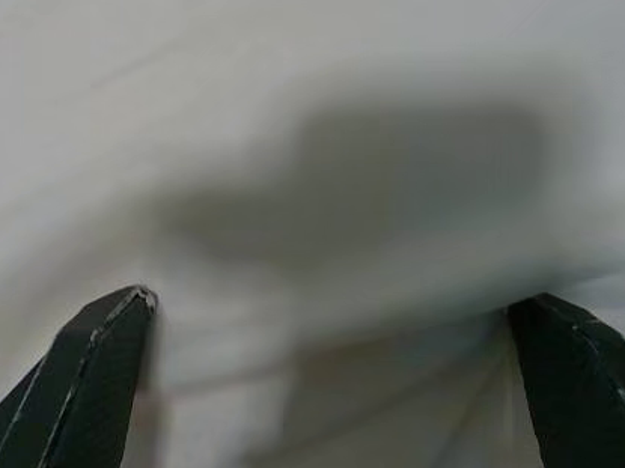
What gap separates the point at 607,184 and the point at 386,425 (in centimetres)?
5.5

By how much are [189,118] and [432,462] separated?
0.075 meters

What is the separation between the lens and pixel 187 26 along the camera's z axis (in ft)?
0.359

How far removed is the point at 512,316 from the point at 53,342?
7.1 cm

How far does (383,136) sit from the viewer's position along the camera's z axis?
0.317 ft

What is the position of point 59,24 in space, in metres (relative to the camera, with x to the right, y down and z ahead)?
(-0.049, -0.041, 0.115)

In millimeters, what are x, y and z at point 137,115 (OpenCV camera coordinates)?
(-33, -22, 112)

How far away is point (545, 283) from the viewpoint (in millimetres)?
100

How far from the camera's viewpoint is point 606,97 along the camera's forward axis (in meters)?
0.096

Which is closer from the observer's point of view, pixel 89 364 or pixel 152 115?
pixel 89 364

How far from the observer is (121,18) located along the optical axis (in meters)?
0.112

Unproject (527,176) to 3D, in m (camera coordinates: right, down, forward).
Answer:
(0.034, -0.009, 0.096)

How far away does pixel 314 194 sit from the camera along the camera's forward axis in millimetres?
100

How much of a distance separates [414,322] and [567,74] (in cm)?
4.6

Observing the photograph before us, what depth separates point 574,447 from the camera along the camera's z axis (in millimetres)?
87

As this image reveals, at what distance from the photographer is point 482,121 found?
0.310ft

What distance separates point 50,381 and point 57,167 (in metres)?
0.050

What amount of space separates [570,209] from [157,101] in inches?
2.88

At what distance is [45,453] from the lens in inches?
2.74
